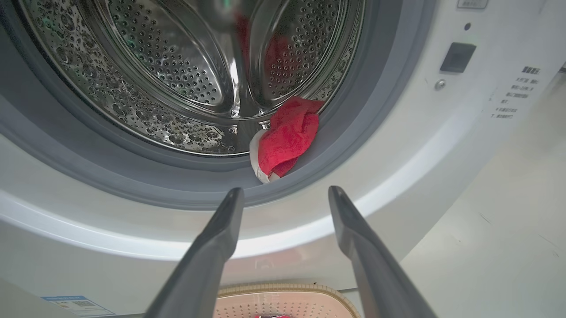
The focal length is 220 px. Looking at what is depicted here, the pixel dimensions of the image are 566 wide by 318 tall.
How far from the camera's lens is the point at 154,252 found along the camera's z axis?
0.26m

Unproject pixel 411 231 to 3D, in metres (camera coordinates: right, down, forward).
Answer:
(0.179, 0.085, 0.301)

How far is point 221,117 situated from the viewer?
0.55 m

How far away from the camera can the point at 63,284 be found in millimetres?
290

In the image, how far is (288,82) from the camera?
528mm

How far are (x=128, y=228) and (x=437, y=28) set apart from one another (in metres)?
0.34

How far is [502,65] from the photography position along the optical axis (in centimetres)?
15.4

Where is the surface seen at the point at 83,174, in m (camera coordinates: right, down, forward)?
(-0.188, 0.003, 0.197)

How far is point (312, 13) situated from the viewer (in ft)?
1.41

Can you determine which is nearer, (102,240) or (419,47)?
(419,47)

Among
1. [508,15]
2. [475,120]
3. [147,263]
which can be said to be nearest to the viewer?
[508,15]

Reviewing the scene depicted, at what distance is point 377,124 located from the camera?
0.19 m

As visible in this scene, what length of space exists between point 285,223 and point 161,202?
0.463ft

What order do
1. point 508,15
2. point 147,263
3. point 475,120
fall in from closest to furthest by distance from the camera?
point 508,15 < point 475,120 < point 147,263

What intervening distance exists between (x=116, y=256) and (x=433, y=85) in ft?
1.22

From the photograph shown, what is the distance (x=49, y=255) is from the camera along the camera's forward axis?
0.25 m

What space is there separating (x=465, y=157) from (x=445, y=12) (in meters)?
0.14

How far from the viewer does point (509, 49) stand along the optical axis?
0.477 ft

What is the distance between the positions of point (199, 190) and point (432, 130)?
0.776 feet

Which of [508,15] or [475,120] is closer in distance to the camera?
[508,15]

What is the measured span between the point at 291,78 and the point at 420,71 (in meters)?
0.39

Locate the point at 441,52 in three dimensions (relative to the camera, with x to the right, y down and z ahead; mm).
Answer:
(121, -91, 159)
